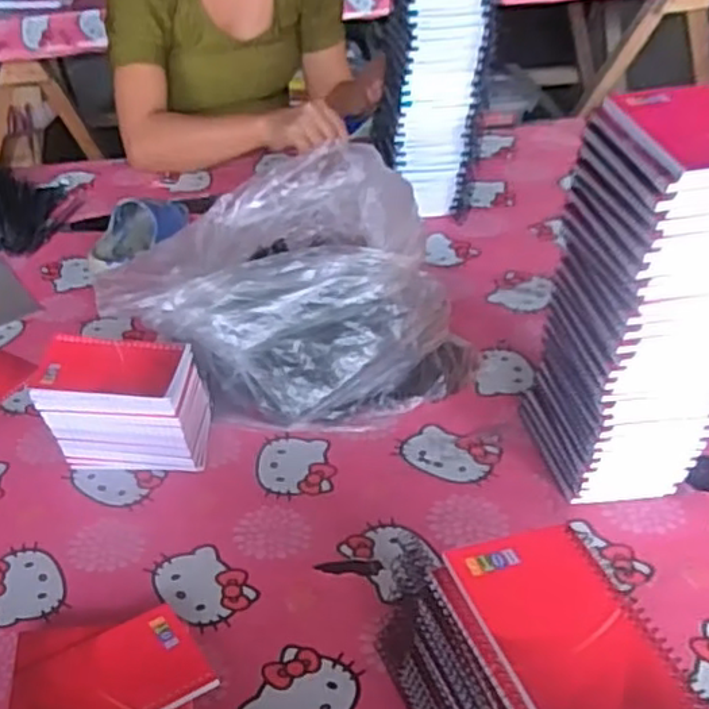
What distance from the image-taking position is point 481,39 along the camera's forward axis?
106.6cm

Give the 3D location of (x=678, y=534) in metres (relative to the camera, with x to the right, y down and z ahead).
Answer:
(0.266, 0.160, 0.701)

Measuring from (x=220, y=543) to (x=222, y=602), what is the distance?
0.064 m

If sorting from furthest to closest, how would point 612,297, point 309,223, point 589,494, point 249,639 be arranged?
point 309,223 → point 589,494 → point 612,297 → point 249,639

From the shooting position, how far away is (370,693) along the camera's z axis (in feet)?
1.769

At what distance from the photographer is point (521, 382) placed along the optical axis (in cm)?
86.1

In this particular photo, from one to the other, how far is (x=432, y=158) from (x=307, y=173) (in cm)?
24.8

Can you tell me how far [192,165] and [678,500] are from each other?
2.798ft

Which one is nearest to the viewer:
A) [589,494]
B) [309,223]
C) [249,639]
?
[249,639]

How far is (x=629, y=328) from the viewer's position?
0.623 metres

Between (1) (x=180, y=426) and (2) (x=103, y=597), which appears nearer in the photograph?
(2) (x=103, y=597)

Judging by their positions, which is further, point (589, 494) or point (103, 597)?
point (589, 494)

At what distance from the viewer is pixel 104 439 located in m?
0.683

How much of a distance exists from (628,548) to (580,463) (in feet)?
0.266

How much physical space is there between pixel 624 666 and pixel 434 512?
303mm

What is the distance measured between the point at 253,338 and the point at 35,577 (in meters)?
0.302

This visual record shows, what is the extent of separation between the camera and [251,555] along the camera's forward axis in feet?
2.089

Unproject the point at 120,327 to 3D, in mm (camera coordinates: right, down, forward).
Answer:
(-288, -32, 926)

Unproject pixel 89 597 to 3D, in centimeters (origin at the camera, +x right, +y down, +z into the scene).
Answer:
(-21.9, 20.1, 58.4)

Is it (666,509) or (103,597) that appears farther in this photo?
(666,509)

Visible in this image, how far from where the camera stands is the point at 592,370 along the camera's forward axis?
67.2cm

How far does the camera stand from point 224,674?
0.538 m

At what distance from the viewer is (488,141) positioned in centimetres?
135.9
